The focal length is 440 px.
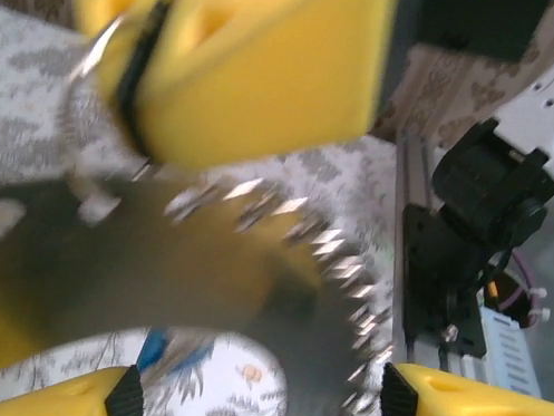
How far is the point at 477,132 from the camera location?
370 mm

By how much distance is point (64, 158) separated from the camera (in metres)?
0.431

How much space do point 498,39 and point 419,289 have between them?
13.27 inches

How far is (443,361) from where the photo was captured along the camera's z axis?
1.195 ft

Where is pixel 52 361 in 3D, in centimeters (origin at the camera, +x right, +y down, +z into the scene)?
(-14.7, 10.0, 27.0)

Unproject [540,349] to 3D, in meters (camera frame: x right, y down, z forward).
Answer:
(0.242, 0.131, 0.406)

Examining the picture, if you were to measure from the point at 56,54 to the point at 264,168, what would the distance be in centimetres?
35.2

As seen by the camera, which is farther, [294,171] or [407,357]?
[294,171]

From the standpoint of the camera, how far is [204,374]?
0.295 metres

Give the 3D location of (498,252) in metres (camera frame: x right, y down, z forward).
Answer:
(0.197, 0.040, 0.395)

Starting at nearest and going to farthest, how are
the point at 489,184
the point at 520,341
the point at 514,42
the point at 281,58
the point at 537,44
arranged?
the point at 281,58
the point at 514,42
the point at 489,184
the point at 520,341
the point at 537,44

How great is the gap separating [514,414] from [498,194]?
0.310 metres

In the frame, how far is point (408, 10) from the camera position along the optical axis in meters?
0.070

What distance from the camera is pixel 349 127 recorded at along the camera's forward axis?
0.237ft

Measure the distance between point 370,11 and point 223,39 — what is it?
1.9 cm

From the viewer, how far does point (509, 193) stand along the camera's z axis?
0.343 meters

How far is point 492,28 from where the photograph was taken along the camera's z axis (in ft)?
0.349

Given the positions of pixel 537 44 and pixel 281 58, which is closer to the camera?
pixel 281 58

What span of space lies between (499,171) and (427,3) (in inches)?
10.96

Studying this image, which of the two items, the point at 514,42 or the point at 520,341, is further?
the point at 520,341

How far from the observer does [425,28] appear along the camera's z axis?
113mm

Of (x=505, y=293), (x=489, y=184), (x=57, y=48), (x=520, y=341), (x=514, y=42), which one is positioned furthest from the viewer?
(x=57, y=48)

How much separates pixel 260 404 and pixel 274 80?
0.276 metres
